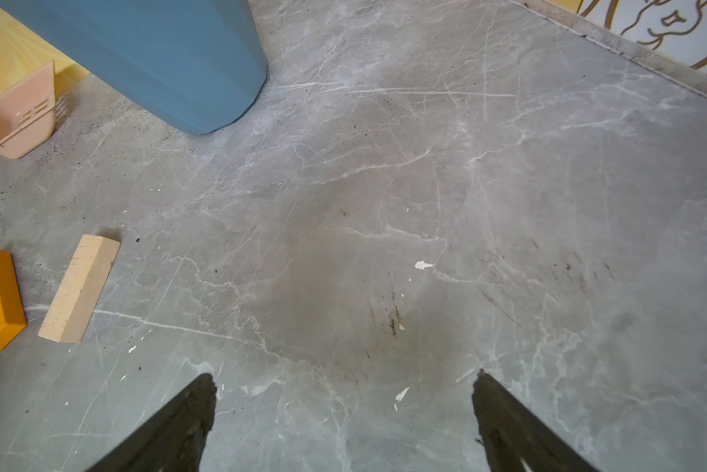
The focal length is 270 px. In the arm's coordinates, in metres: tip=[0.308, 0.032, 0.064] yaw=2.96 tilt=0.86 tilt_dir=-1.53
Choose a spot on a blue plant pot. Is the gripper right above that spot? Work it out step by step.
Blue plant pot: at (156, 53)
Where the gripper would land: (365, 373)
Offset right in the picture ≈ -0.112 m
Offset up in the picture ≈ 0.171 m
Picture right, in the arm's axes = (cos(yaw), sin(yaw)) = (cos(2.96), sin(2.96)) = (-0.984, 0.181)
Picture up, in the arm's axes = (-sin(yaw), cos(yaw)) = (-0.181, -0.984)
Move = offset right × picture right + offset up × picture up = -0.112 × (-0.984, 0.181) + 0.171 × (-0.181, -0.984) = (0.079, -0.189) m
New position = tip + move = (0.308, 0.032) + (0.079, -0.189) = (0.387, -0.157) m
Distance to move = √(0.079² + (-0.189)²) = 0.205 m
Lined up (within 0.02 m)? 0.205 ≥ 0.02, so no
